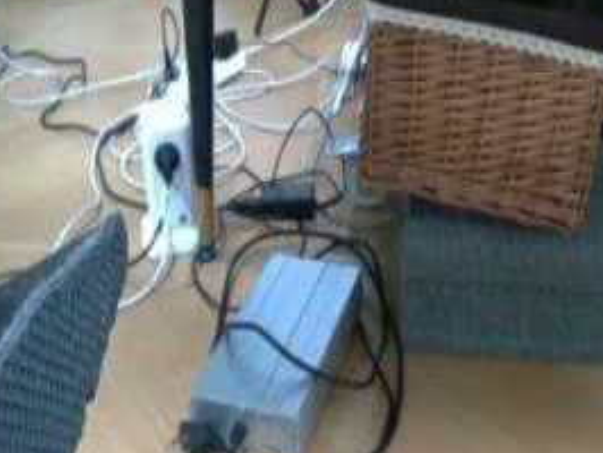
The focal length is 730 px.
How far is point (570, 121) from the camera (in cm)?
89.3
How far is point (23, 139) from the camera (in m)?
1.465
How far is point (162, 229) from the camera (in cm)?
115.1
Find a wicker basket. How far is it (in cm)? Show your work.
Pixel: (486, 114)
Opposite edges: (367, 95), (600, 145)
Apparent size = sqrt((600 - 367)^2 + (145 - 95)^2) = 238 px
True size: about 29.2 cm
Distance = focal length * true size / apparent size = 730 * 29.2 / 238 = 89.6 cm
